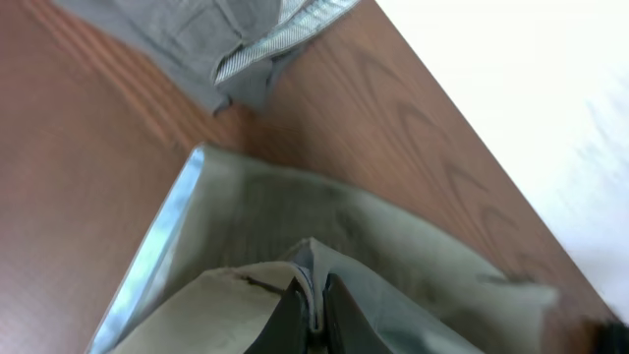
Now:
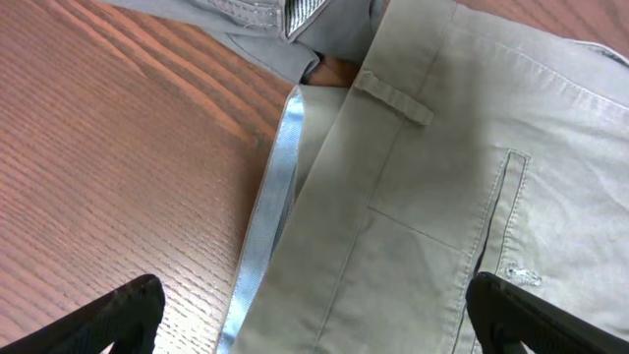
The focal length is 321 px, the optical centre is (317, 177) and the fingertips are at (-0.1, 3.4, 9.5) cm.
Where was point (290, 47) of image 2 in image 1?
[213, 88]
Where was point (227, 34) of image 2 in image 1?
[170, 69]
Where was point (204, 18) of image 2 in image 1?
[158, 55]
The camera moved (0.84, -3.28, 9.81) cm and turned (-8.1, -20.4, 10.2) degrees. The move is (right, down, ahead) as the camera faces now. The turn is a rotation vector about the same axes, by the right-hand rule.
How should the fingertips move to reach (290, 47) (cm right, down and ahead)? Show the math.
Match in image 1: (213, 88)
Lens distortion: small
With the camera's turn undone = (213, 88) rotated by (8.1, 20.4, -10.2) degrees = (311, 53)
Parallax in x = 311 − 290 = 21 px
Pixels from centre = 311 − 317 = -6 px
Depth = (focal length × move right − pixels from centre × move ahead) ÷ parallax = (321 × 0.84 − (-6) × 9.81) ÷ 21 = (269.64 − (-58.86)) ÷ 21 = 328.5 ÷ 21 = 15.6 cm
Right of the camera = (x − centre x) × depth ÷ focal length = (290 − 317) × 15.6 ÷ 321 = -1.3 cm
Down from the camera = (y − centre y) × depth ÷ focal length = (47 − 177) × 15.6 ÷ 321 = -6.3 cm
From the fingertips = (right, down, depth) − fingertips = (-1.3, -6.3, 15.6) − (-0.1, 3.4, 9.5) = (-1.2, -9.7, 6.1) cm
Would closing now pinch that exact spot? no
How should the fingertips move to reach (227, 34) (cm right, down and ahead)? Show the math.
Match in image 1: (170, 69)
Lens distortion: small
With the camera's turn undone = (170, 69) rotated by (8.1, 20.4, -10.2) degrees = (270, 47)
Parallax in x = 270 − 227 = 43 px
Pixels from centre = 270 − 317 = -47 px
Depth = (focal length × move right − pixels from centre × move ahead) ÷ parallax = (321 × 0.84 − (-47) × 9.81) ÷ 43 = (269.64 − (-461.07)) ÷ 43 = 730.71 ÷ 43 = 17.0 cm
Right of the camera = (x − centre x) × depth ÷ focal length = (227 − 317) × 17.0 ÷ 321 = -4.8 cm
Down from the camera = (y − centre y) × depth ÷ focal length = (34 − 177) × 17.0 ÷ 321 = -7.6 cm
From the fingertips = (right, down, depth) − fingertips = (-4.8, -7.6, 17.0) − (-0.1, 3.4, 9.5) = (-4.7, -11.0, 7.5) cm
Would closing now pinch that exact spot? no
